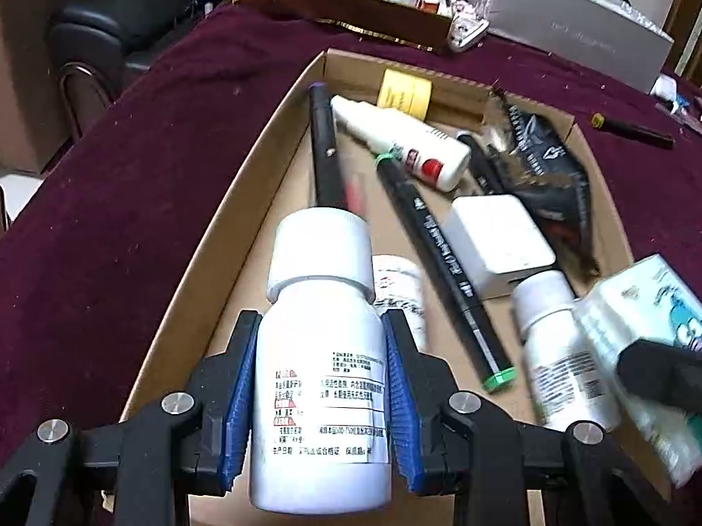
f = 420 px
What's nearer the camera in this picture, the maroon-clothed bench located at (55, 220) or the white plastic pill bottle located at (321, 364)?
The white plastic pill bottle.
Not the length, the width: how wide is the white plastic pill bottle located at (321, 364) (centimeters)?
3.0 centimeters.
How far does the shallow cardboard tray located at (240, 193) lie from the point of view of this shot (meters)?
0.189 meters.
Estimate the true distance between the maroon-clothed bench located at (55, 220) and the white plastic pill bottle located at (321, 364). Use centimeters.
17.7 centimeters.
